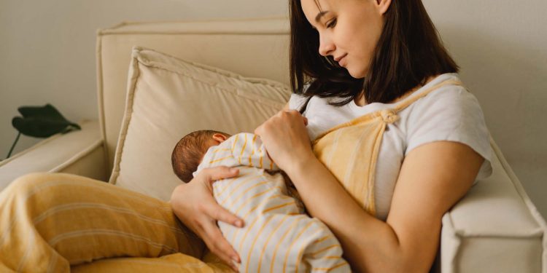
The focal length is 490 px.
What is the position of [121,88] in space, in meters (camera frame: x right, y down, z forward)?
(-0.49, -0.16, 1.61)

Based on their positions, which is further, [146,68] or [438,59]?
[146,68]

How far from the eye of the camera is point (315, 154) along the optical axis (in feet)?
3.43

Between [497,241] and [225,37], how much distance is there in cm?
107

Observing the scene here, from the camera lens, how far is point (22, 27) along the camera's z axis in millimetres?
1957

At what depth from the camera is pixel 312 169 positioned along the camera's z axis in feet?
3.16

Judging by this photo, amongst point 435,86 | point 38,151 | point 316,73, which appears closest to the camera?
point 435,86

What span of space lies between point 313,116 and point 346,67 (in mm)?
140

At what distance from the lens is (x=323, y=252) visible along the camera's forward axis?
838mm

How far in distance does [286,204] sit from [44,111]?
4.58ft

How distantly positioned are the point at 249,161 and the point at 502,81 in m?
1.08

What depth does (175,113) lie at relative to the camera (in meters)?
1.41

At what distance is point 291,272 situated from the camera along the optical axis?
84cm

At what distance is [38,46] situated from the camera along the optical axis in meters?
1.97

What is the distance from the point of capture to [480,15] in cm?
162

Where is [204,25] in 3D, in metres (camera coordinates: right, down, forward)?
(-0.23, -0.37, 1.65)

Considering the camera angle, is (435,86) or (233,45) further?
(233,45)

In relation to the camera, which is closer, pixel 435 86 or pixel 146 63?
pixel 435 86

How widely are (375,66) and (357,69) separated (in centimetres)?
5

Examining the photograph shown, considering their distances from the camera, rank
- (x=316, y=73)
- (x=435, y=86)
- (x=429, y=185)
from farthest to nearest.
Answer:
(x=316, y=73) → (x=435, y=86) → (x=429, y=185)

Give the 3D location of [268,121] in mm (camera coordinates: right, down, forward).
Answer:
(-10, -32, 1070)

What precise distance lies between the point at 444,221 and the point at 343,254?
0.62 feet

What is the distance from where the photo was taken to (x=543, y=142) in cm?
171
